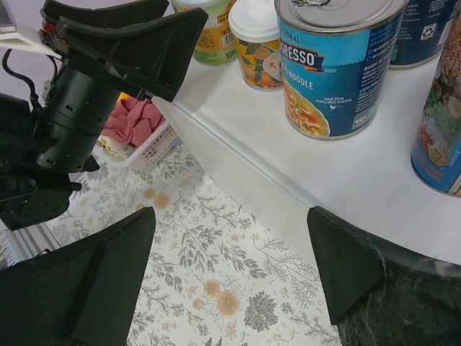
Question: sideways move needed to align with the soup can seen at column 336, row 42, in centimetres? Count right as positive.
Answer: +6.3

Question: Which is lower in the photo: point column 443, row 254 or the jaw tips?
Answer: Point column 443, row 254

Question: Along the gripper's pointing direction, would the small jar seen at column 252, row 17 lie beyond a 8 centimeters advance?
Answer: Yes

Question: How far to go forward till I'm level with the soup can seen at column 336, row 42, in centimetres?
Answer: 9.0

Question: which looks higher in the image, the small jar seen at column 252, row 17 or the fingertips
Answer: The small jar seen at column 252, row 17

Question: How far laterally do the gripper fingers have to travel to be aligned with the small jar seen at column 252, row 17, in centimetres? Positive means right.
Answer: +1.7

